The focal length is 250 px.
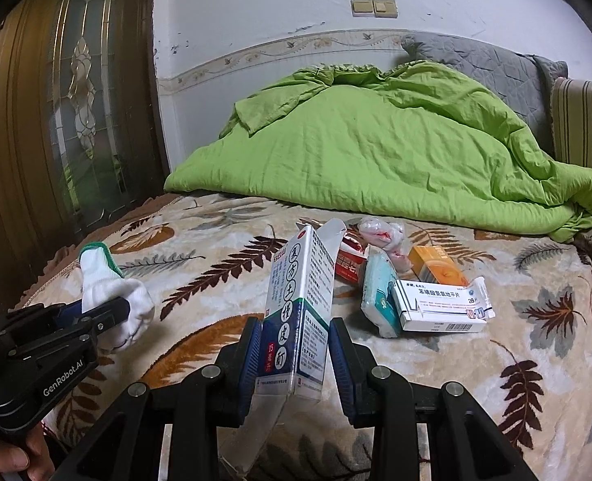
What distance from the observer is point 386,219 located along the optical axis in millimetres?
476

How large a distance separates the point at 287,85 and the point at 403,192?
0.519m

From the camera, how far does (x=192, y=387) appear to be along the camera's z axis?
0.063m

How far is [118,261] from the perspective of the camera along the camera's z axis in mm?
388

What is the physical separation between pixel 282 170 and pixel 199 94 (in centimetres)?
80.1

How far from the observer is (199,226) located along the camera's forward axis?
0.491m

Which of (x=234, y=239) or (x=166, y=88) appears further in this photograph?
(x=166, y=88)

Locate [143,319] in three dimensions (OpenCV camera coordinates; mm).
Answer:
(-123, 62, 168)

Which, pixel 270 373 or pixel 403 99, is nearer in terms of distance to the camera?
pixel 270 373

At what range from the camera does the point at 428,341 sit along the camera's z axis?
0.204 meters

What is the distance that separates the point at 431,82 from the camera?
0.549 m

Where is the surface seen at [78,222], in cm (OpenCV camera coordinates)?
(-85.0, -9.3, 70.7)

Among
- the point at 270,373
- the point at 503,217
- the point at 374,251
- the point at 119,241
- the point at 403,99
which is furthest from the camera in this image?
the point at 403,99

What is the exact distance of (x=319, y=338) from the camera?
0.097 meters

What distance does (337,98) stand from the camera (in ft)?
2.052

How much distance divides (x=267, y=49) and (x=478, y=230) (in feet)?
3.248

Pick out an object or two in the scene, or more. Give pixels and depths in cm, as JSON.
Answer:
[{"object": "tall white-and-blue medicine box", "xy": [297, 304], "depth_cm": 9.2}, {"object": "green duvet", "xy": [379, 141], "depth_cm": 54.9}]

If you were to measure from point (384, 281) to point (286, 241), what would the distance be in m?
0.214
